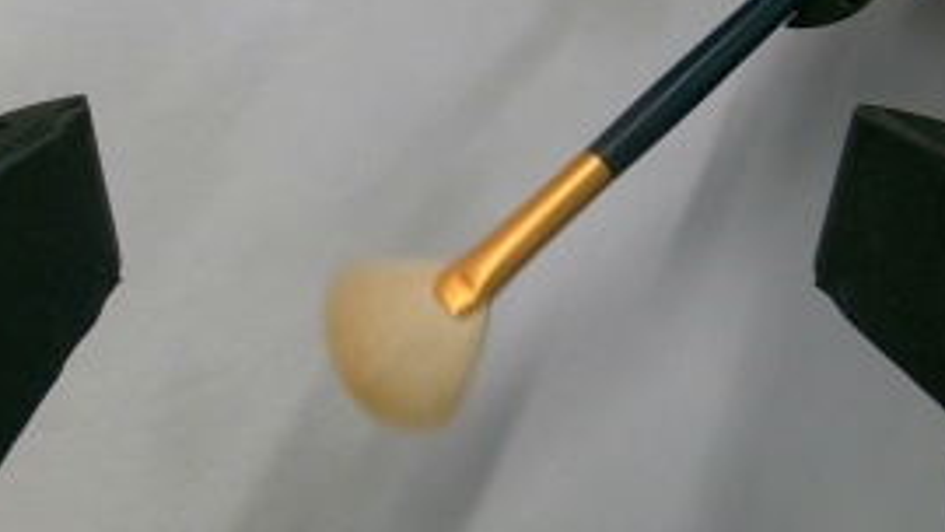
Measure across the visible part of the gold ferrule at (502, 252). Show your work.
Physical size ≈ 3.7 cm
Endpoints: (443, 303), (606, 166)
Apparent size = √((606 − 443)² + (303 − 166)²) = 213 px
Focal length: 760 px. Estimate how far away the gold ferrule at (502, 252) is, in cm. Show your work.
Distance = focal length × physical size / apparent size = 760 × 3.7 / 213 = 13.2 cm
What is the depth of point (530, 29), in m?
0.213
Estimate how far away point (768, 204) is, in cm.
19.8
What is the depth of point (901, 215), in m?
0.080
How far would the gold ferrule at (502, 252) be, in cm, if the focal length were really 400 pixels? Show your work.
Distance = focal length × physical size / apparent size = 400 × 3.7 / 213 = 6.9 cm
